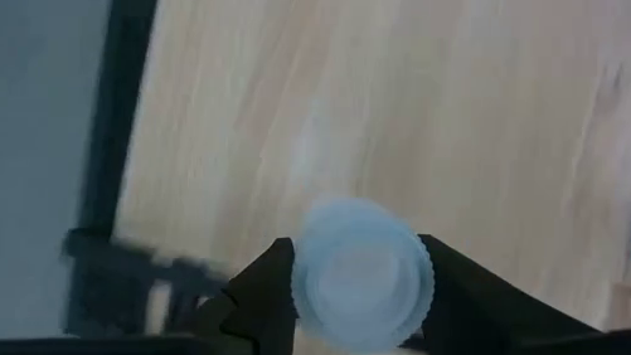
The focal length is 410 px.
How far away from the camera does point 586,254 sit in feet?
1.018

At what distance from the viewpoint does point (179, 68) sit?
0.193 metres

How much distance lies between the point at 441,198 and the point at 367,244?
0.324 ft

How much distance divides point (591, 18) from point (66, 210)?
4.193 ft

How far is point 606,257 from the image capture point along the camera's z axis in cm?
30.9

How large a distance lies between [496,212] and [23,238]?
138.9 centimetres

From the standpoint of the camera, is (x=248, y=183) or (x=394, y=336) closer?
(x=394, y=336)

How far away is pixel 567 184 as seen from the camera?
0.311 meters

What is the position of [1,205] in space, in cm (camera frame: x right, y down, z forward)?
(-93.0, 8.4, 119.2)

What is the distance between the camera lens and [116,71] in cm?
64.8

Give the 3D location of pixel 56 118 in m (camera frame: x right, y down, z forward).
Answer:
(-0.743, -0.167, 1.160)

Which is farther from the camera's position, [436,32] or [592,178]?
[592,178]

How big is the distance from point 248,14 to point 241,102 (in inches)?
1.60

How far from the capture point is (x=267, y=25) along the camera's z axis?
0.618 feet

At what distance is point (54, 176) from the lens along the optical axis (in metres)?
1.165

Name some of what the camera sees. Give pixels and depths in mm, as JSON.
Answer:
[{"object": "white-capped bottle", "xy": [360, 275], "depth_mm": 93}]

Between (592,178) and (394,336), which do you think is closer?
(394,336)

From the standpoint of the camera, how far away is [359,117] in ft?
0.604
